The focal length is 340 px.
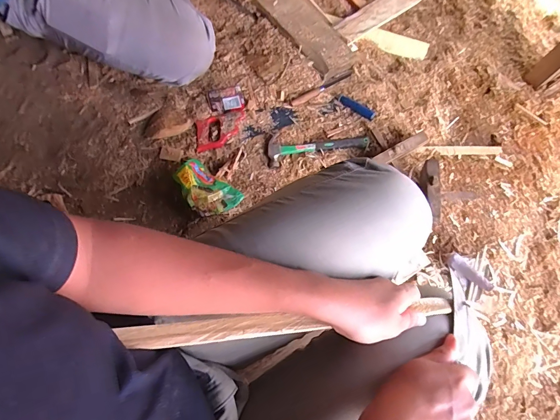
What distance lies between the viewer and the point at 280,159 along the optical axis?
86.3cm

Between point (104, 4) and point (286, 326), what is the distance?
0.763 meters

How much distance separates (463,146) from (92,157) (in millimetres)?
938

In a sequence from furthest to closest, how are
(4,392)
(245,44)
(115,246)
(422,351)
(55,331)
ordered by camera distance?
(245,44) → (422,351) → (115,246) → (55,331) → (4,392)

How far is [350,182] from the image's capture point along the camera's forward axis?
407mm

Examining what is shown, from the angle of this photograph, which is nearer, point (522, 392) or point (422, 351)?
point (422, 351)

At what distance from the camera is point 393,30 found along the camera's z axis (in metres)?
1.063

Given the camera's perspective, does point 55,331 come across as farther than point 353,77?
No

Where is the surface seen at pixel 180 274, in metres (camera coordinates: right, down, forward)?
(-0.093, 0.061, 0.320)

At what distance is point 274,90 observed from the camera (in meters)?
0.929

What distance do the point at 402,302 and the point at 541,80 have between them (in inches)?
35.37

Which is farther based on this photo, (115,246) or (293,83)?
(293,83)

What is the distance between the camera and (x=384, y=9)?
1043 millimetres

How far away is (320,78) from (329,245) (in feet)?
2.278

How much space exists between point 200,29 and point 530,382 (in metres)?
1.022

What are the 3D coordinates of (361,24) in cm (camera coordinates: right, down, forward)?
(24.4, -55.2, 102.2)

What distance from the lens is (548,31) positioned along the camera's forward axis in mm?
1039

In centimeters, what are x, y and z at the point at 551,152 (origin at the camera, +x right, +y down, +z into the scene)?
(70.7, -15.1, 89.4)

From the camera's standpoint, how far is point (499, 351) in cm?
72.0

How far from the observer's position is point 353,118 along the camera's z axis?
912mm

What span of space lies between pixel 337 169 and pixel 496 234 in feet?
1.950

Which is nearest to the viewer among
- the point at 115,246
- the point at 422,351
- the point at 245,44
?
the point at 115,246

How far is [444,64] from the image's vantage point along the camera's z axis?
0.996 m
